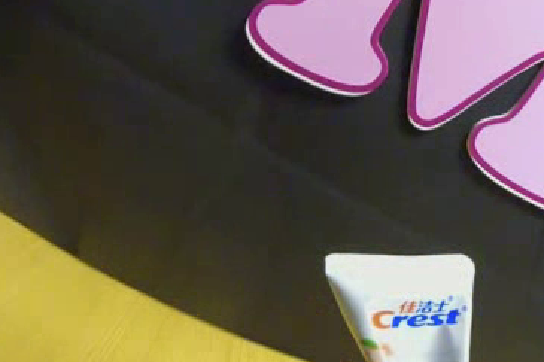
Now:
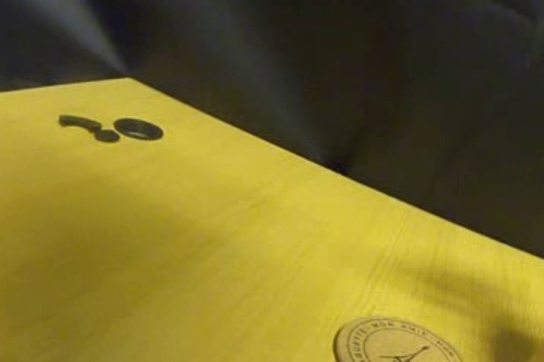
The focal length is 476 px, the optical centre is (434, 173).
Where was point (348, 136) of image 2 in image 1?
[71, 218]
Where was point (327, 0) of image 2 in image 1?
[36, 82]
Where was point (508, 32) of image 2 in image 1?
[203, 134]
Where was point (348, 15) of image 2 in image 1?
[52, 100]
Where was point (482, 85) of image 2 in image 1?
[177, 188]
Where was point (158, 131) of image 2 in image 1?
out of view
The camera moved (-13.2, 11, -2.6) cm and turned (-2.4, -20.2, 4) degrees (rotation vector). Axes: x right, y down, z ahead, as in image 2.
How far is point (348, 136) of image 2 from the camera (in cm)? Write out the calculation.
In image 1: (71, 218)
Lens distortion: too large to triangulate
Estimated depth ≈ 52.8 cm
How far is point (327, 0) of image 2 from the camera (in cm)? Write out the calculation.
In image 1: (36, 82)
Lens distortion: too large to triangulate
Estimated depth ≈ 44.9 cm
